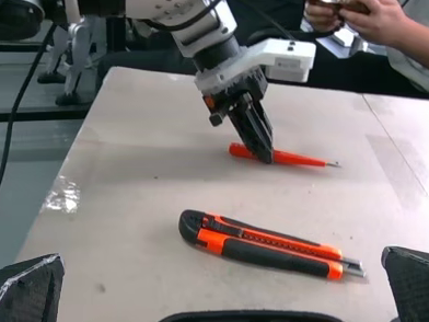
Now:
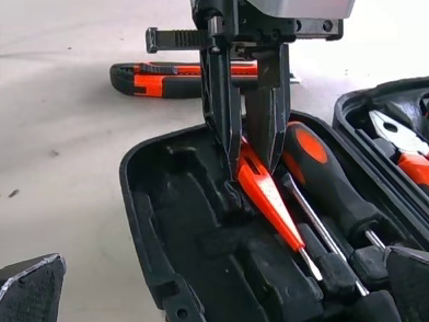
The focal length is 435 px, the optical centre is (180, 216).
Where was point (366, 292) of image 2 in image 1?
out of view
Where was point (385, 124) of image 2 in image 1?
out of view
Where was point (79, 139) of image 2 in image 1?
[129, 278]
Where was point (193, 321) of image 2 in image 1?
out of view
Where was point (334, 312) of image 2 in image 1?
out of view
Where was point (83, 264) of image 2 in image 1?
out of view
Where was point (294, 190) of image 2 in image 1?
out of view
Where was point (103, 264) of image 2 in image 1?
out of view
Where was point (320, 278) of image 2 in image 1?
out of view
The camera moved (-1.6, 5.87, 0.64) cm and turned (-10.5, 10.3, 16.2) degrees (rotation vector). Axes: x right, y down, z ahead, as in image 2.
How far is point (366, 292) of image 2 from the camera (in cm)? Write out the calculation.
Same point in image 1: out of view, so can't triangulate
Depth ≈ 20.1 cm
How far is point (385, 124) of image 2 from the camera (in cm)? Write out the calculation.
Same point in image 1: out of view, so can't triangulate
Depth ≈ 27.2 cm
